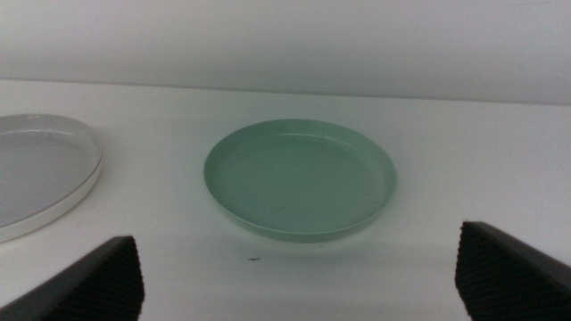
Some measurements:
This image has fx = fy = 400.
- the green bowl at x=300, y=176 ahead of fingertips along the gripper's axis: 11.3 inches
